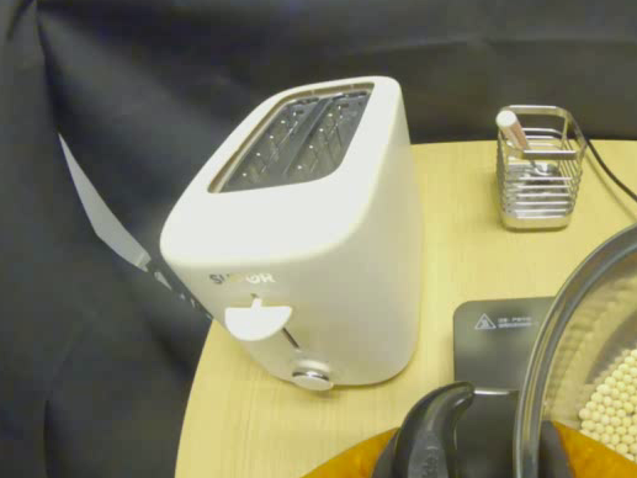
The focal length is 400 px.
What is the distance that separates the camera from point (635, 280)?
6.14 inches

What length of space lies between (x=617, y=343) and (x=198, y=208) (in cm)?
24.7

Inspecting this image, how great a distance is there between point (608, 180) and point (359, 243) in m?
0.36

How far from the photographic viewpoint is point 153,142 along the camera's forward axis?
56.6cm

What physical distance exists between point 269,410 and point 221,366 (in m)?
0.07

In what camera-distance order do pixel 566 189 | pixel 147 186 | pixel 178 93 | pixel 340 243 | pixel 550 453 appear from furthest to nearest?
pixel 147 186 → pixel 178 93 → pixel 566 189 → pixel 340 243 → pixel 550 453

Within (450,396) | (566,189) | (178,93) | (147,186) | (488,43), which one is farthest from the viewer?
(147,186)

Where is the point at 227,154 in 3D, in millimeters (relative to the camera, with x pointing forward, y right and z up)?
(254, -64, 62)

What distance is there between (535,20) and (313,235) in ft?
1.34

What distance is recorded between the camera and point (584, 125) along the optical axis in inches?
16.40

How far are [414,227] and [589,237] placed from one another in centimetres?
17.1

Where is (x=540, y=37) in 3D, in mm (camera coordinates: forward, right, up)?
(352, 231, 279)

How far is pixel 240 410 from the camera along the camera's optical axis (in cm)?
27.9

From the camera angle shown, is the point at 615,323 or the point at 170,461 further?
the point at 170,461

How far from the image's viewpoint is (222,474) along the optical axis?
0.24 meters

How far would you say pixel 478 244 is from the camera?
0.33 m

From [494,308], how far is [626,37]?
427mm

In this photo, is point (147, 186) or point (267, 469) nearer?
point (267, 469)

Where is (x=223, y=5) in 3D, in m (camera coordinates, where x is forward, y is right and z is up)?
(0.403, -0.152, 0.318)

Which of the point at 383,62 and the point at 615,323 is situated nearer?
the point at 615,323

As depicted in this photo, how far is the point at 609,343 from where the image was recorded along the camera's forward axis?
16.5 centimetres

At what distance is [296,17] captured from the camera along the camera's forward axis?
15.96 inches

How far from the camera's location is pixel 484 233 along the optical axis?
33.9 centimetres
